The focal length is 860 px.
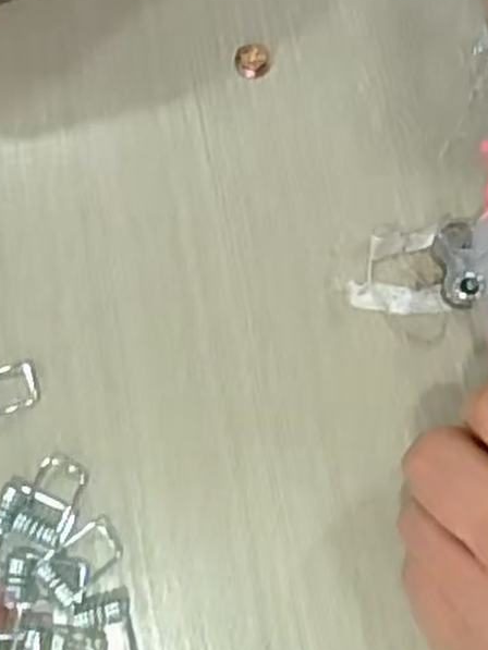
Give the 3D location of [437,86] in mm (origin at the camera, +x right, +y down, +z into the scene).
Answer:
(60, -75, 267)

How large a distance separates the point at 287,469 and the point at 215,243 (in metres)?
0.07

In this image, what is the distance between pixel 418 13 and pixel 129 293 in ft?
0.42

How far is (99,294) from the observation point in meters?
0.26

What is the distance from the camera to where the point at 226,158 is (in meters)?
0.26

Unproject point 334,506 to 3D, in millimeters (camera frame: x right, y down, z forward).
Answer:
(25, 51, 250)

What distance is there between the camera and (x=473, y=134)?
0.26 m

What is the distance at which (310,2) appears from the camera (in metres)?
0.27

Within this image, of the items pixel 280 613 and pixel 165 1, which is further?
pixel 165 1

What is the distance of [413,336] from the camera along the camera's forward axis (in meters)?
0.26

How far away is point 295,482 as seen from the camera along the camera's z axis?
0.25m

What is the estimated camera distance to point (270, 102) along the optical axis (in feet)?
0.88

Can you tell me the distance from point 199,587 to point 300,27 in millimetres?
173

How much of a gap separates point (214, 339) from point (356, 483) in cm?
5.8

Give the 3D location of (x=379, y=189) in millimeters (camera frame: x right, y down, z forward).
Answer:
(41, -42, 264)

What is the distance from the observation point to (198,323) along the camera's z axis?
0.849 ft

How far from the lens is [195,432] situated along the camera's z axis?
25.4 cm

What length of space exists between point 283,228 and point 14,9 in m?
0.12

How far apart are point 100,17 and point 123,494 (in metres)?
0.15
